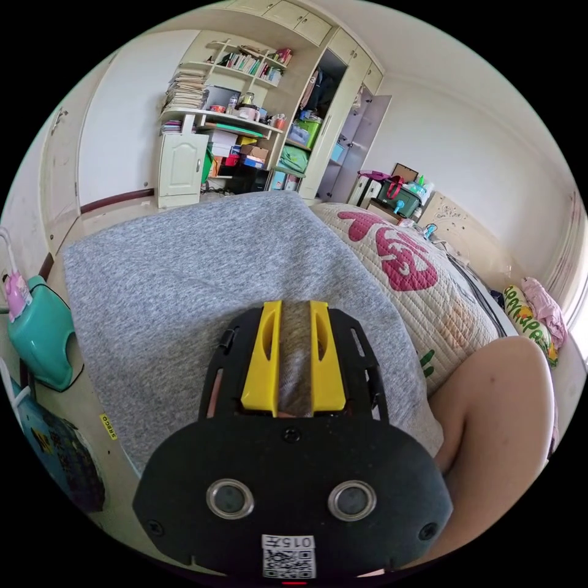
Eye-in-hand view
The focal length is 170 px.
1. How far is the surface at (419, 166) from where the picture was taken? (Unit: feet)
7.2 feet
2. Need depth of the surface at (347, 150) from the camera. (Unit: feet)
9.6 feet
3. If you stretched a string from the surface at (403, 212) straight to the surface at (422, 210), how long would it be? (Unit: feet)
1.7 feet
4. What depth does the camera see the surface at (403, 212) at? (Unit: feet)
8.3 feet
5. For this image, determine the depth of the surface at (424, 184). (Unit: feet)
7.3 feet
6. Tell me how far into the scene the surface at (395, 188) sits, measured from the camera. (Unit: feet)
7.9 feet
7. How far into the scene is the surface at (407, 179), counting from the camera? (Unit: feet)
7.9 feet
